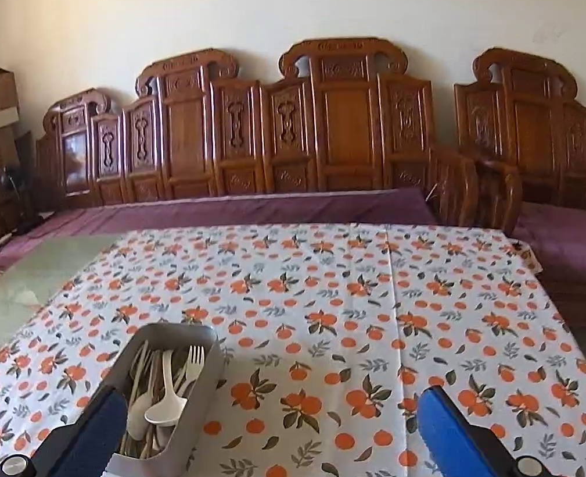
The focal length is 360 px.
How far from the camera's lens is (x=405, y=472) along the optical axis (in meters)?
0.28

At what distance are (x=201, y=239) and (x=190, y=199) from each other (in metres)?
0.76

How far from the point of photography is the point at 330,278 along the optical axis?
631mm

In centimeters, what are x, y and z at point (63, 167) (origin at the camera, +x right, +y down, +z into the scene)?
(-128.7, -45.1, 171.6)

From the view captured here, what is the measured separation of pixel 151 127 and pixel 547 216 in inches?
68.22

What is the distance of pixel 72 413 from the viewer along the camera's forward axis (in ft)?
1.20

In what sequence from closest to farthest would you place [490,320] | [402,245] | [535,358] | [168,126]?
[535,358] → [490,320] → [402,245] → [168,126]

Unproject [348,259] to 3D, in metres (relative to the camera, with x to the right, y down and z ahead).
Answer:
(0.107, 0.039, 0.691)

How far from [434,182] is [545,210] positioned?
479 mm

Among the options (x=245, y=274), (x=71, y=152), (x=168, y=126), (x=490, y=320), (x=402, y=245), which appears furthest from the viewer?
(x=71, y=152)

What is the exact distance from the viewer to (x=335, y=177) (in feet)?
4.75

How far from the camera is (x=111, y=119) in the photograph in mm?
1594

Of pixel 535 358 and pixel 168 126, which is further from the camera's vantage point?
pixel 168 126

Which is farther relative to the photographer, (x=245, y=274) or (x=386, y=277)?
(x=245, y=274)

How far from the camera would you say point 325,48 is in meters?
1.33

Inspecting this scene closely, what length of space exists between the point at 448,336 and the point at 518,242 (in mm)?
565

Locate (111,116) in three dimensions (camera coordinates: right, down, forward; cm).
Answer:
(-90.7, -65.5, 159.1)

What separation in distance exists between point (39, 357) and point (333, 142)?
126.3 cm

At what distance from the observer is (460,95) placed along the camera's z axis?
127.3 centimetres

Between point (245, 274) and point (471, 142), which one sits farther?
point (471, 142)

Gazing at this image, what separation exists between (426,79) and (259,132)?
2.447 ft

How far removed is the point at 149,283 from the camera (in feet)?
2.19

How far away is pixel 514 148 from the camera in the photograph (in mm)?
1254
